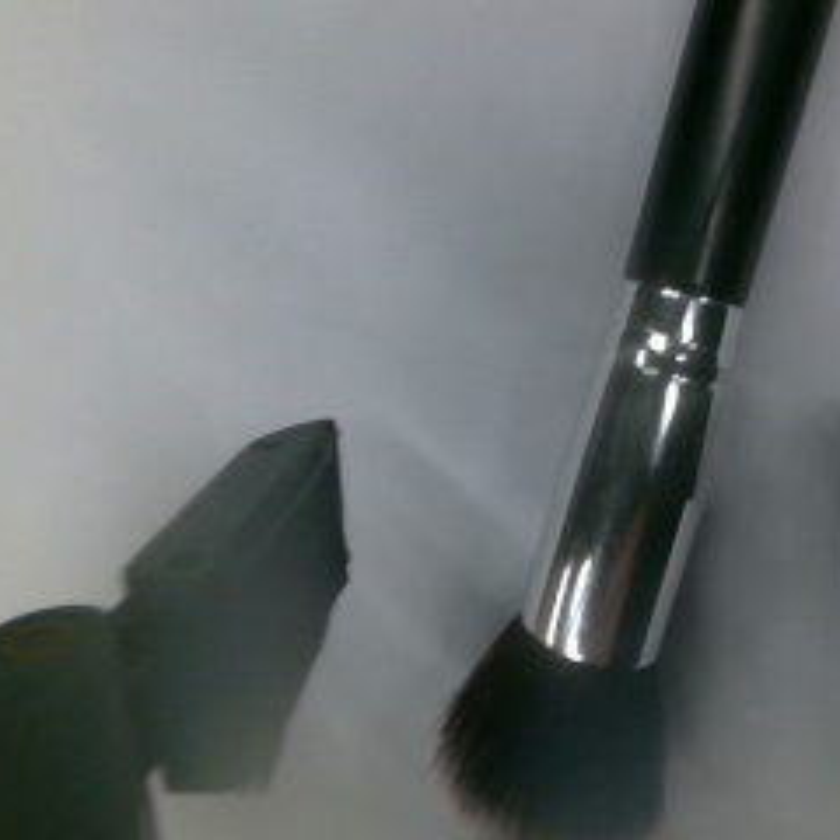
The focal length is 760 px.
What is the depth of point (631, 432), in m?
0.10
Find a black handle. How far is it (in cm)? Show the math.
Pixel: (754, 43)
Edges: (667, 121), (785, 155)
Size in pixels = √((785 - 667)² + (155 - 121)²) = 123 px
Real size ≈ 1.5 cm
Distance = focal length × real size / size in pixels = 760 × 1.5 / 123 = 9.3 cm
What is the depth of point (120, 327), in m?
0.13
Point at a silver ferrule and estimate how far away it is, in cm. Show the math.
Pixel: (614, 547)
Edges: (584, 659), (686, 295)
Size in pixels = √((686 - 584)² + (659 - 295)²) = 378 px
Real size ≈ 5.0 cm
Distance = focal length × real size / size in pixels = 760 × 5.0 / 378 = 10.1 cm
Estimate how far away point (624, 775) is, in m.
0.10
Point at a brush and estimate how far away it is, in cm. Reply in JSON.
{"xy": [554, 722], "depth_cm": 10.1}
